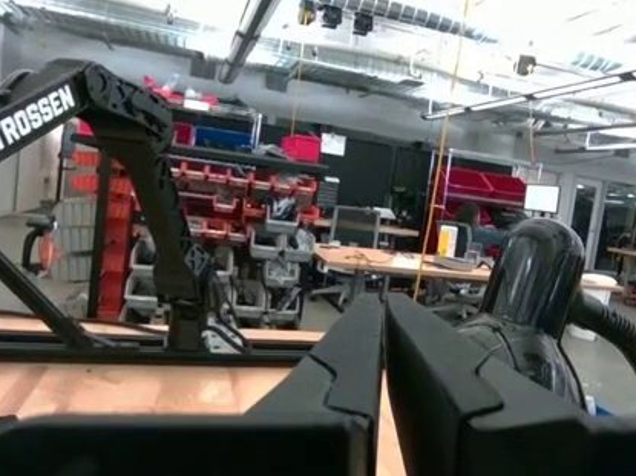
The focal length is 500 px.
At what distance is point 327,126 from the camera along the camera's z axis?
5075 millimetres

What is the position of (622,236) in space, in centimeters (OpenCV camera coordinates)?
(316.2, -1.6, 502.0)

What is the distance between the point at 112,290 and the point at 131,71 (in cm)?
345.0

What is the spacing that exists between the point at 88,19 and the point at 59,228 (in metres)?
3.074

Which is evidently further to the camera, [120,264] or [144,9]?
[144,9]

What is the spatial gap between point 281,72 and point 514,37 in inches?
90.14

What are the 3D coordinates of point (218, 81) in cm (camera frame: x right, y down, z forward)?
(-102.7, -161.9, 512.5)

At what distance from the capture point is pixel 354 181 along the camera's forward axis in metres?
4.771

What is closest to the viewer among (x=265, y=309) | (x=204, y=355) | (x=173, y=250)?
(x=173, y=250)

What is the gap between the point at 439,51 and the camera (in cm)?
481.0

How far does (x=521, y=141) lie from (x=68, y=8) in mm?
4643

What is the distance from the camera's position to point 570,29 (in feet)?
14.464

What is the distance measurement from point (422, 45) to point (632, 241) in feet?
9.525

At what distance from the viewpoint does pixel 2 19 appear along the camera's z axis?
4.780 meters

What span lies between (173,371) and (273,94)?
4.750 meters

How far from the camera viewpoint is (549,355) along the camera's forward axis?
308 mm

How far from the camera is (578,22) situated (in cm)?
423.9

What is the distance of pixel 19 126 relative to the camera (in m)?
0.386

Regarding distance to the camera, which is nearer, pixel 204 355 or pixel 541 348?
pixel 541 348

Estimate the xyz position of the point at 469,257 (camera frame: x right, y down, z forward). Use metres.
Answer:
(0.913, 0.119, 2.957)

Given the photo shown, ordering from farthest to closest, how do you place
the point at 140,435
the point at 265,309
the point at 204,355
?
the point at 265,309 > the point at 204,355 > the point at 140,435

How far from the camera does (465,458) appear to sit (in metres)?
0.057

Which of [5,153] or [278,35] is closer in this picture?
[5,153]
